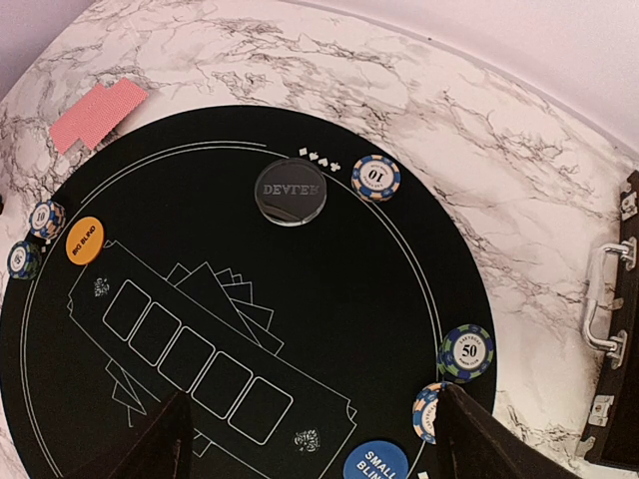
The distance from the surface at (294, 223) to the surface at (176, 422) is 21 cm.
Relative to the camera, the surface at (216, 257) sits at a depth of 27 cm.
Between the surface at (166, 439) and the surface at (294, 223), the one that comes first in depth is the surface at (166, 439).
Looking through the camera, the surface at (209, 47) is about 37 cm away.
From where the picture was taken, the surface at (176, 422) is about 8 cm away.
The surface at (104, 62) is farther from the camera than the surface at (558, 413) by 17 cm.
